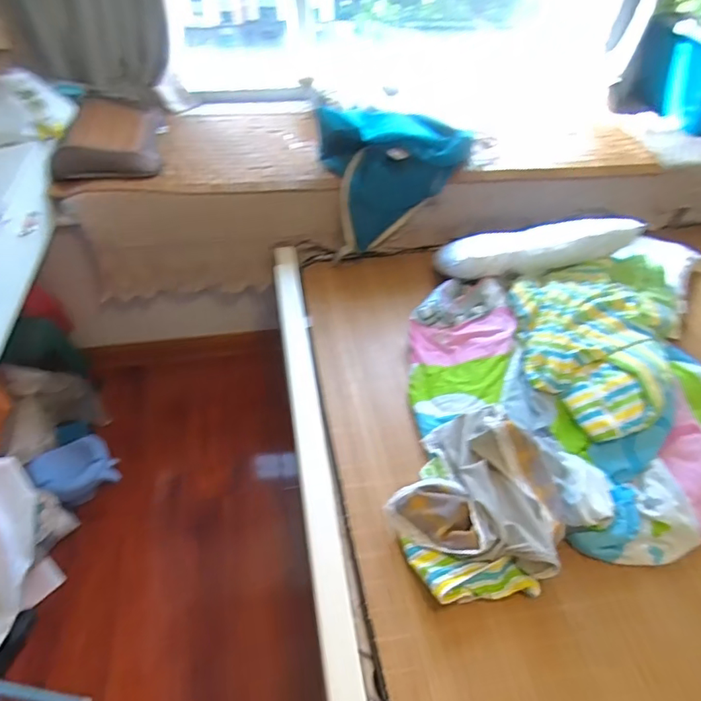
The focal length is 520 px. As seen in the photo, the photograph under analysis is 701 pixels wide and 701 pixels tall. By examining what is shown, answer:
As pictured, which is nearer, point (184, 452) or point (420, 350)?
point (420, 350)

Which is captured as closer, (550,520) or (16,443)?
(550,520)

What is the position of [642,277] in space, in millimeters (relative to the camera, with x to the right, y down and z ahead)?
(827, -207, 1476)

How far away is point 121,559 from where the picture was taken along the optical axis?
1.38 metres

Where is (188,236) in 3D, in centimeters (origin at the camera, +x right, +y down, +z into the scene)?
(-48.4, -34.2, 156.1)

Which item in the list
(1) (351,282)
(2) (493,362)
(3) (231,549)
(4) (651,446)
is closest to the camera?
(4) (651,446)

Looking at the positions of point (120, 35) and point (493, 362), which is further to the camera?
point (120, 35)

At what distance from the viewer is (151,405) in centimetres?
174.7

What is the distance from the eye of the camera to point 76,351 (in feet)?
5.37

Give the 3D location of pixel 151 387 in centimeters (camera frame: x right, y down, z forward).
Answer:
(-66.8, 12.6, 175.2)

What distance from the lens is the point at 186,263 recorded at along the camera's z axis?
1630 millimetres

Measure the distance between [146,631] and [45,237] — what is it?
3.343 ft

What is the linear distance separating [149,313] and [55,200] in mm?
424

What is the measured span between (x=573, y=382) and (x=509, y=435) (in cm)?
25.5

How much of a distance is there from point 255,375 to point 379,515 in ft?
2.80

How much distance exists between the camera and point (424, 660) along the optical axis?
0.85 m

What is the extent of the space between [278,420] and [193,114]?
42.73 inches

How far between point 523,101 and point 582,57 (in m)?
0.31

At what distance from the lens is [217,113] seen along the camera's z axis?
180.5cm

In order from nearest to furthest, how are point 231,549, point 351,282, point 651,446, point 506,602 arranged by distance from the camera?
1. point 506,602
2. point 651,446
3. point 231,549
4. point 351,282

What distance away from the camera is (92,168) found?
1537 mm

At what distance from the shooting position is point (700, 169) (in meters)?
1.70

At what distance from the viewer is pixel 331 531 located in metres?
0.94
